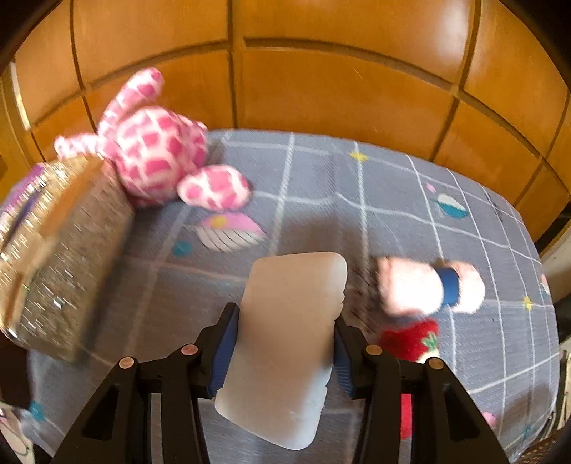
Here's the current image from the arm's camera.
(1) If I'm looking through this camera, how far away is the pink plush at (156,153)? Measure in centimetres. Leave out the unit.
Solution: 15.3
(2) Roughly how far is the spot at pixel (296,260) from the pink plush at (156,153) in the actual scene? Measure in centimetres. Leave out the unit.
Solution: 14.9
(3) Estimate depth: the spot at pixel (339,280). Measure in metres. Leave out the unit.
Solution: 0.100
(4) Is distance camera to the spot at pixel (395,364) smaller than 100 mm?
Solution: Yes
